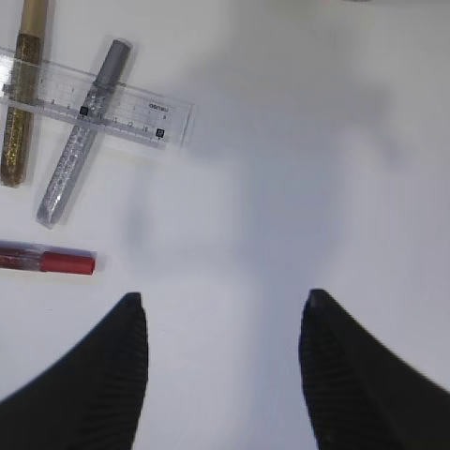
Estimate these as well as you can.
(1) Would telling the robot to swing its gripper leftward in the camera frame send it toward it or away from it, with respect to the silver glitter glue tube @ <80, 145>?
Solution: toward it
(2) Turn the image a quarter turn anticlockwise: which of the red glitter glue tube @ <8, 254> or the gold glitter glue tube @ <22, 104> is then nearer the right-hand edge?
Solution: the red glitter glue tube
(3) Without any mirroring error, which side of the gripper does the silver glitter glue tube @ <80, 145> show up on in the camera image, left or right?
Solution: left
(4) If a waterline drawn on the image rose steadily from its bottom edge, which of the red glitter glue tube @ <8, 254> or the gold glitter glue tube @ <22, 104> would it reach first?
Solution: the red glitter glue tube
